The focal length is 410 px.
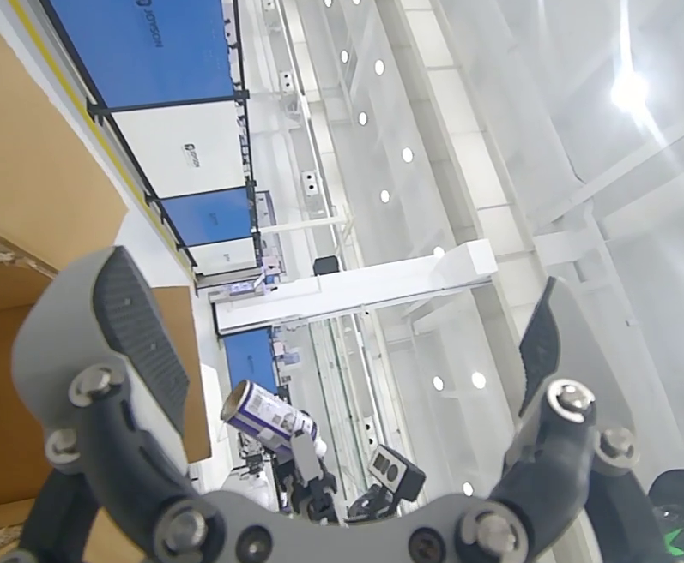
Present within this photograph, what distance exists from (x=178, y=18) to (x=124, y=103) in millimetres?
812

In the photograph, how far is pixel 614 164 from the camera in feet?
13.665

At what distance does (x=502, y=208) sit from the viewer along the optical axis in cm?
544.5

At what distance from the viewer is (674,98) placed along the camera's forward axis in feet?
11.488

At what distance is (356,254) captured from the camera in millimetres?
8076

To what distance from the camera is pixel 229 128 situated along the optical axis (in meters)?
3.165

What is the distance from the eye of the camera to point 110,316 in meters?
0.088

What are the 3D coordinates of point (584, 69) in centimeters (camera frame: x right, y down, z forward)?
(257.5, -224.9, 415.2)

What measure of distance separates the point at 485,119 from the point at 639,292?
2929mm

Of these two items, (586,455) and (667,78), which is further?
(667,78)

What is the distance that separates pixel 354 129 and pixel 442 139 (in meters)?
2.517

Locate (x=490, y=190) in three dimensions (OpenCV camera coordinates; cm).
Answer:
(200.3, -122.9, 547.7)

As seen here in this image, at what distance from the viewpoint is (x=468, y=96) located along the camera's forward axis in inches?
224.65

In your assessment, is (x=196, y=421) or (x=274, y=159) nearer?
(x=196, y=421)

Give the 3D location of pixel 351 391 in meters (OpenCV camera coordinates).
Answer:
(0.181, 1.988, 7.555)

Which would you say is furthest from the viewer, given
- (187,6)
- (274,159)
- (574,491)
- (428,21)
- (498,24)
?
(274,159)

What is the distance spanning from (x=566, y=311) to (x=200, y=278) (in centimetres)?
624.8

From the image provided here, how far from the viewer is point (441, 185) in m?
6.159

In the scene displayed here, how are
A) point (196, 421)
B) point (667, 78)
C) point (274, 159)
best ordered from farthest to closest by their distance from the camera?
point (274, 159), point (667, 78), point (196, 421)

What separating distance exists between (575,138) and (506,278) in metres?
1.836

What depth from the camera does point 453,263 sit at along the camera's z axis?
5.624 metres

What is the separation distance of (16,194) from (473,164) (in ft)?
18.996

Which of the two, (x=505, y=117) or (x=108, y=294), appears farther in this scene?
(x=505, y=117)
